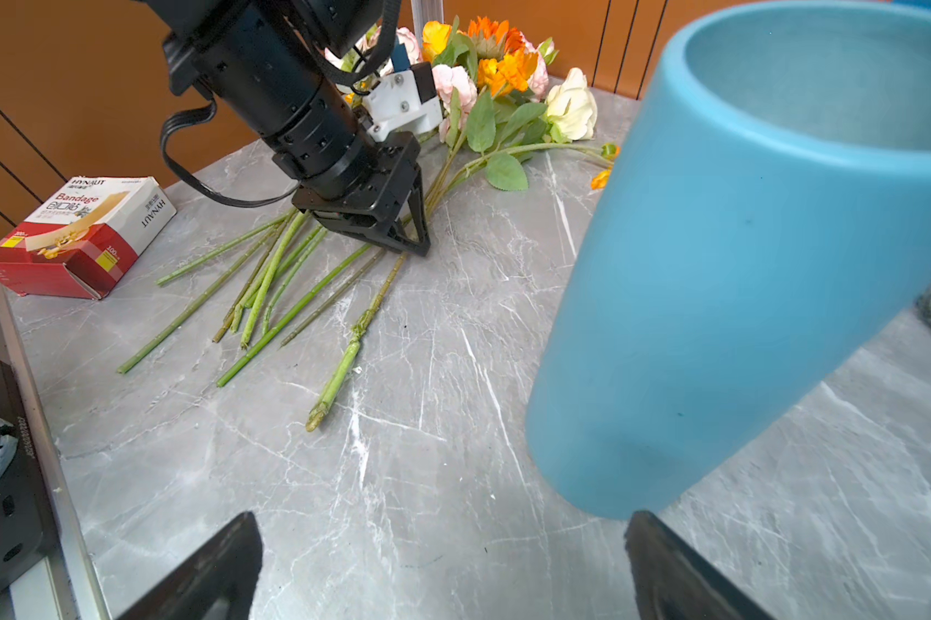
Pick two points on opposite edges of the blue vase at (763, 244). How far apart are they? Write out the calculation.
Actual size ≈ 7.8 cm
Edges: (643, 104), (855, 350)
Size in the image = √((855 − 643)² + (350 − 104)²) = 325 px
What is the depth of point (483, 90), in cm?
44.1
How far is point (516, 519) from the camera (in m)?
0.229
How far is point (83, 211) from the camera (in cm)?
39.3
